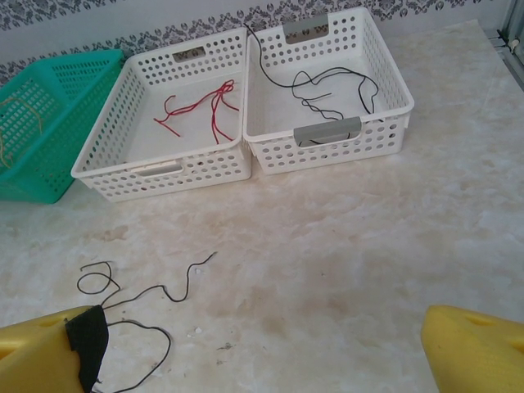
[request] To line up the gripper with the grey handle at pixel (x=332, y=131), which way, left or right, should the gripper be moved in the camera's view?
[reply] right
[request] With pixel x growing to the right, is the gripper's x-coordinate smaller or larger than the grey handle's in the camera image?
[reply] smaller
